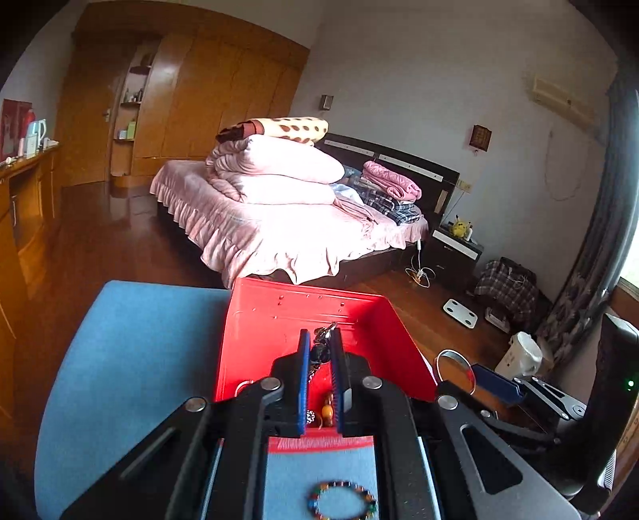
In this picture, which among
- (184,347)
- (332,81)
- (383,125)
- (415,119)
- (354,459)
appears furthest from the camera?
(332,81)

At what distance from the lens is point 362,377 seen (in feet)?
0.267

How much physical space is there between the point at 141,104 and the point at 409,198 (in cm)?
312.3

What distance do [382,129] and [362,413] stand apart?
3.027m

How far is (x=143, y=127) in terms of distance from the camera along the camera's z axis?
6.552 ft

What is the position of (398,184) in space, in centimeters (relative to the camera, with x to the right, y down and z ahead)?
(56.8, -63.3, 162.9)

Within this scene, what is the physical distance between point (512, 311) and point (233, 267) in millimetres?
2224

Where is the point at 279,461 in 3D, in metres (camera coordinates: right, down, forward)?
(-0.041, 0.193, 0.196)

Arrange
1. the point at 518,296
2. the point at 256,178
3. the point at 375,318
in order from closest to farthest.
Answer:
1. the point at 375,318
2. the point at 256,178
3. the point at 518,296

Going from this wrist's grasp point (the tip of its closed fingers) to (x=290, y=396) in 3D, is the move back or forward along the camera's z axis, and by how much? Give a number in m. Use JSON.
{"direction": "back", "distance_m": 0.058}

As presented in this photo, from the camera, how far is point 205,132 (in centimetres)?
264.0

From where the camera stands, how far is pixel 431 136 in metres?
2.115

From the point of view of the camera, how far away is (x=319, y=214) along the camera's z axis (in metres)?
1.238

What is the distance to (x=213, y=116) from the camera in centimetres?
256.8

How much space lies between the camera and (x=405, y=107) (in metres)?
2.206

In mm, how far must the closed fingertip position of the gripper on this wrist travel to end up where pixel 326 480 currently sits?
188

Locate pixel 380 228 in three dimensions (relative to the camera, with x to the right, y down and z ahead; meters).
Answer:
(0.382, -0.278, 1.509)

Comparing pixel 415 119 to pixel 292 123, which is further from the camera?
pixel 415 119

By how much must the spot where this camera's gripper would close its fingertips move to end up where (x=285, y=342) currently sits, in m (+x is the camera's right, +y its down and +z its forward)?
(-0.051, 0.069, 0.224)

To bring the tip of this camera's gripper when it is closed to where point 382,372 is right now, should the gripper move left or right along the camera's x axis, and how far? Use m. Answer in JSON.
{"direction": "right", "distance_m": 0.096}

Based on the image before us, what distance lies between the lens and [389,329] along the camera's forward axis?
1.224ft

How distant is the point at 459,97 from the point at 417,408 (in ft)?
9.606

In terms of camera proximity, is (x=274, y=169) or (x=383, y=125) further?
(x=383, y=125)

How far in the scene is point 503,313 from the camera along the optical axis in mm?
1738

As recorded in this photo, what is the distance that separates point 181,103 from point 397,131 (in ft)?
8.742

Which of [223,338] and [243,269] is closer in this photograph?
[223,338]

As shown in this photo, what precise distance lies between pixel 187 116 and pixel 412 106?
274.1cm
